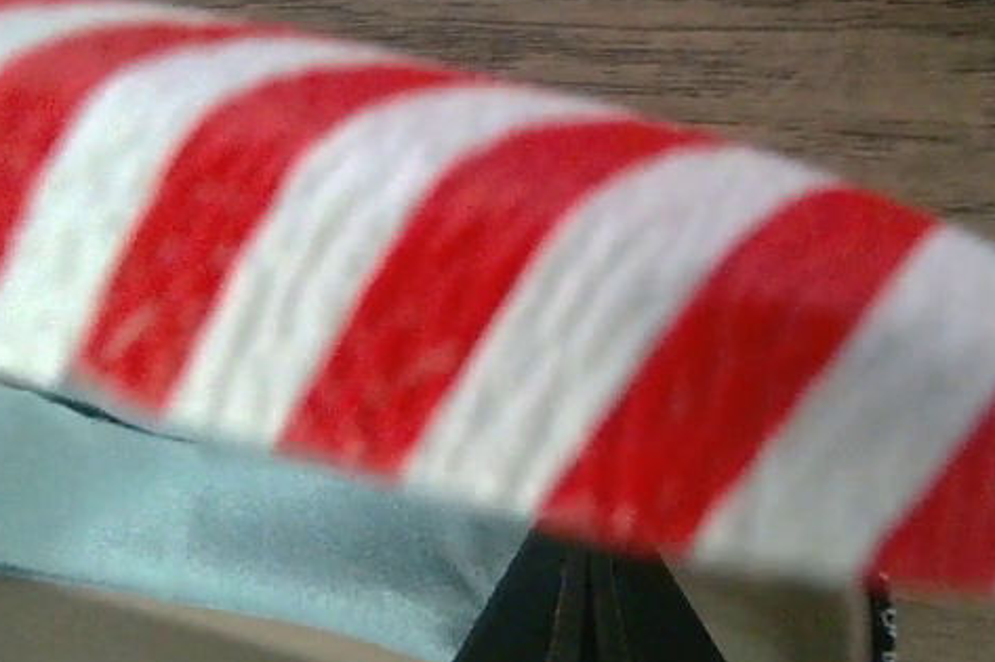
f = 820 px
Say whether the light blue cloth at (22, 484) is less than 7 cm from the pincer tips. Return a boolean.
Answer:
false
